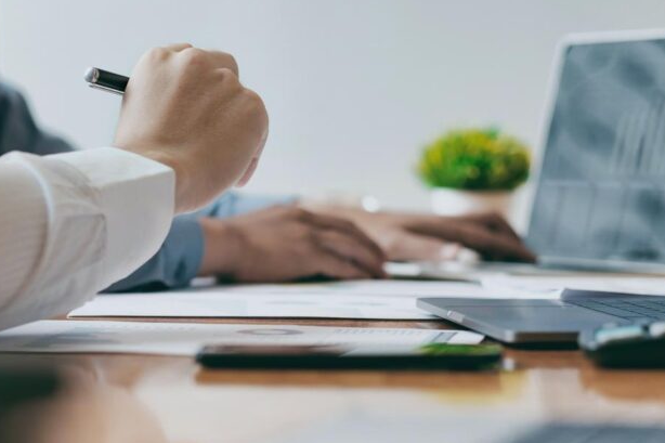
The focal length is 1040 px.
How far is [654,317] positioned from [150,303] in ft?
1.20

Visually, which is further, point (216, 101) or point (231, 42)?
point (231, 42)

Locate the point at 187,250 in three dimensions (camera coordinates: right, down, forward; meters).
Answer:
(-0.12, 0.03, 0.90)

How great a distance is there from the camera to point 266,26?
277cm

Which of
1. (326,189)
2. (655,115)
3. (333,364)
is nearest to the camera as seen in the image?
(333,364)

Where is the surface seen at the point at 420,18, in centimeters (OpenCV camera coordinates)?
(23, -53, 273)

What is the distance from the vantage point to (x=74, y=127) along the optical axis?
9.37ft

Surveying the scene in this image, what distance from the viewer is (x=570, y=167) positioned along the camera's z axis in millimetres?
1254

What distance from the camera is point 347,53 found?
2741 millimetres

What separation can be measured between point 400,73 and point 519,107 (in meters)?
0.32

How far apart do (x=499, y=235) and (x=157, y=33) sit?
5.92 feet

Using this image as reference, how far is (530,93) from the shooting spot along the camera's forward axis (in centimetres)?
266

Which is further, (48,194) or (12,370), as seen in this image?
(48,194)

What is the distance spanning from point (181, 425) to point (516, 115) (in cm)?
241

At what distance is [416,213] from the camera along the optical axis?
1.29m

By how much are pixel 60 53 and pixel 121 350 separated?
8.24ft

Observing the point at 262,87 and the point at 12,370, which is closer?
the point at 12,370

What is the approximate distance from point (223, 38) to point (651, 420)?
2.58 meters

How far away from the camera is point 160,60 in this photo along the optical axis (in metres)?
0.68

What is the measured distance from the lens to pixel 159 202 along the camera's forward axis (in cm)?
57

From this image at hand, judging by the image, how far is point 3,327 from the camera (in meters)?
0.55

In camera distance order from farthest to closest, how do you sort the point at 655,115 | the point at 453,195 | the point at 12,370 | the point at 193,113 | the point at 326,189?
the point at 326,189, the point at 453,195, the point at 655,115, the point at 193,113, the point at 12,370

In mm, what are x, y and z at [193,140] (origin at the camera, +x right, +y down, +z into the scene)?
(-84, -49, 634)
